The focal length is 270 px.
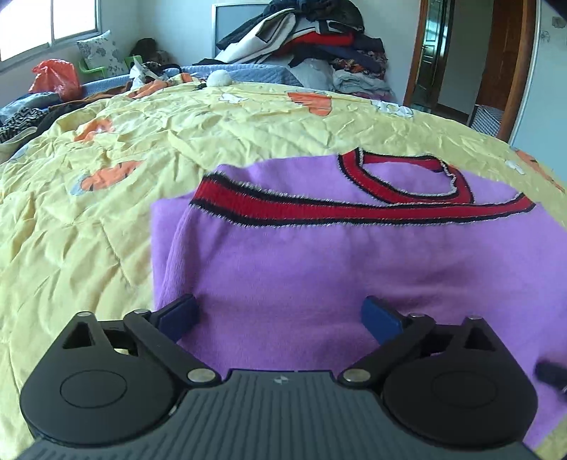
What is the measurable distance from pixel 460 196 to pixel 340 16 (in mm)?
1712

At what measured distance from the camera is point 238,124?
34.9 centimetres

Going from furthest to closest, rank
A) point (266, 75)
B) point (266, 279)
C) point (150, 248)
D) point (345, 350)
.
point (266, 75), point (150, 248), point (266, 279), point (345, 350)

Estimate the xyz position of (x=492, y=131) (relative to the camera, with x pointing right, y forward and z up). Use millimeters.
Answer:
(1288, 1117, 645)

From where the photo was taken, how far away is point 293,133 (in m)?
0.342

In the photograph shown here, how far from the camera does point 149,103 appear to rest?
16.84 inches

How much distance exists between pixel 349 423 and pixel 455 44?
430.1 centimetres

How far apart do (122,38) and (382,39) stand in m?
2.335

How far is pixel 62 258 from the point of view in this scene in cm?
16.9

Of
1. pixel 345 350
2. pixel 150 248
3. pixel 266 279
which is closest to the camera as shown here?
pixel 345 350

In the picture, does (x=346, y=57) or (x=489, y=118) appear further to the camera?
(x=346, y=57)

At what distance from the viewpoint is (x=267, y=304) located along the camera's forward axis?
146 millimetres

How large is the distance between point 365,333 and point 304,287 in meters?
0.045

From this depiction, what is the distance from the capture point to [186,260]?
159mm

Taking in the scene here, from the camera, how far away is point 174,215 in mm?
198

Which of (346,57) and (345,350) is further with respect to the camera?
(346,57)

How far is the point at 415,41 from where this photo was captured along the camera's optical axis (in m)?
1.523

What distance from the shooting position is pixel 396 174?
0.264 m

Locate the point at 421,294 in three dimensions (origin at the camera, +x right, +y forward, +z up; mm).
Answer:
(91, 150, -36)

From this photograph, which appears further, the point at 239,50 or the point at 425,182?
the point at 239,50

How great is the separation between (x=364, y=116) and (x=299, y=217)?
33.6cm

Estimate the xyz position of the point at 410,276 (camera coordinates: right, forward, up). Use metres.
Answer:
(0.088, 0.163, -0.026)

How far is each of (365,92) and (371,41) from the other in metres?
0.440
